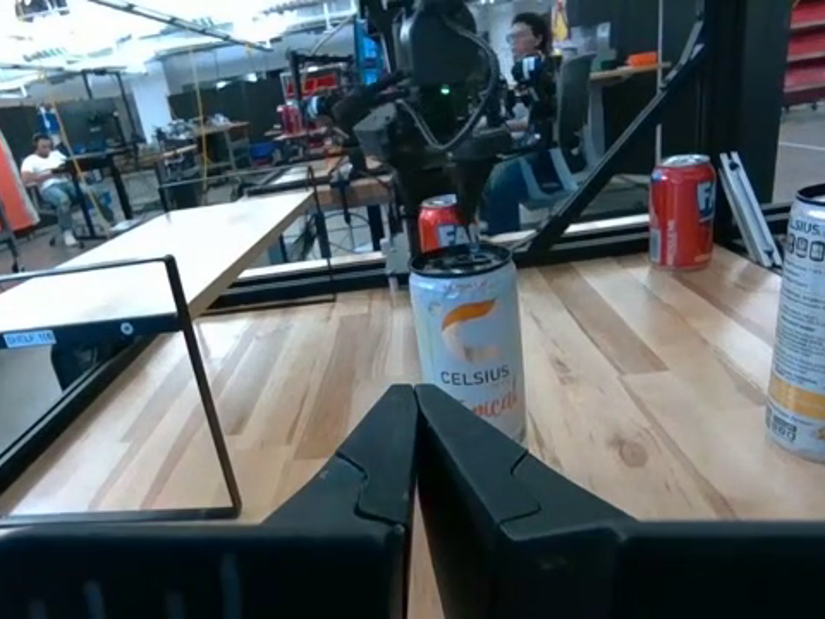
Question: Please estimate the fingertips' distance from the silver canned beverage located at (x=463, y=291). (Unit: inches) No need to be exact.
Answer: Approximately 7 inches.

